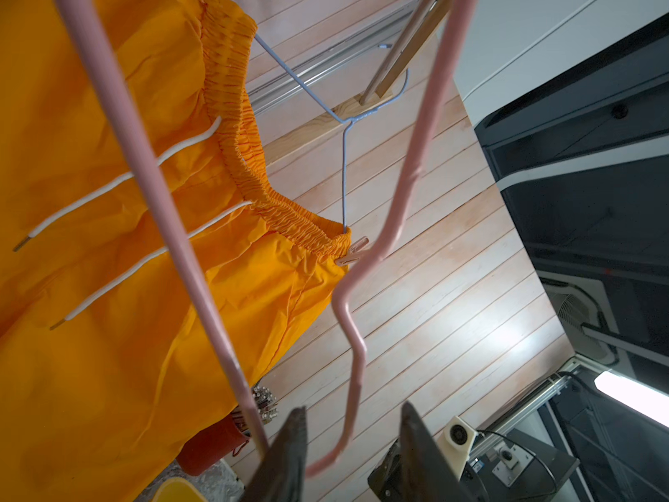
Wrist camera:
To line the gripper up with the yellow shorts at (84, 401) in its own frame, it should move 29.4 cm left and 18.4 cm down.
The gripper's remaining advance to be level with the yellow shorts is 14.6 cm.
